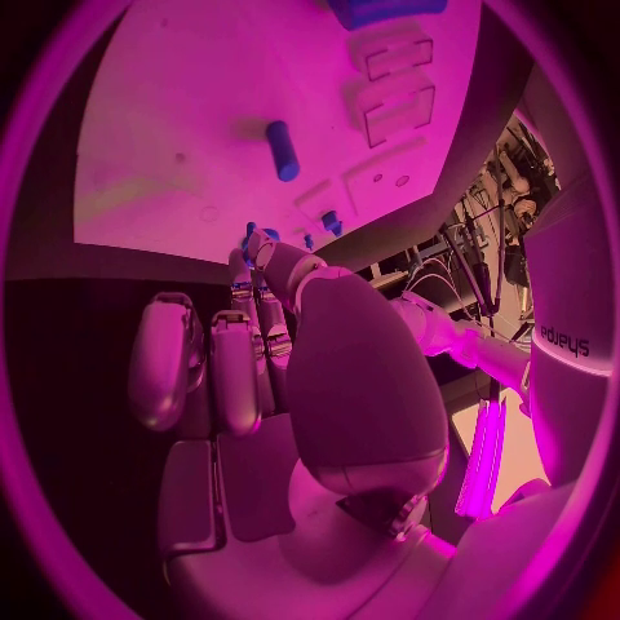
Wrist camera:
Can you tell if pixel (279,191) is more than 42 cm away from the camera? Write 1 for yes and 0 for no.
0
How far does the camera sit from pixel (247,191)? Report lengths in cm.
Roughly 16.4 cm.
How far apart, point to point, are pixel (279,191) and pixel (234,237)? Report lengths in cm.
8.9 cm
Give me the depth of pixel (199,187). Report lengths in cm.
I'd say 13.0 cm.
what depth is pixel (416,252) at
Report lengths in cm.
Approximately 114.4 cm.
Of pixel (234,237) and pixel (233,140), which one is farther from the camera?
The more distant is pixel (234,237).
